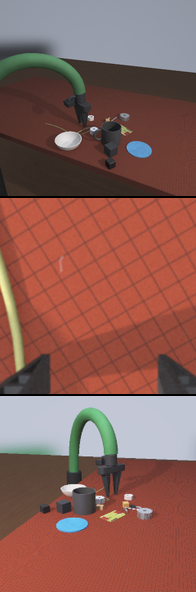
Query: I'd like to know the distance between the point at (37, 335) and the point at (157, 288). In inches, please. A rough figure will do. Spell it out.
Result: Two inches
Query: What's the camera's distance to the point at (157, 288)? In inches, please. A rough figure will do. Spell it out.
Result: Five inches
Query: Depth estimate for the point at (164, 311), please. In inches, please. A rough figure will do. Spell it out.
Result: Five inches
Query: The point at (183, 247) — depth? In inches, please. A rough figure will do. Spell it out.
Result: Five inches
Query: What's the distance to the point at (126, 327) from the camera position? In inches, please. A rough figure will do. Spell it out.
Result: Five inches
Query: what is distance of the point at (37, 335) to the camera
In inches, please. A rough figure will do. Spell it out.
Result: Five inches
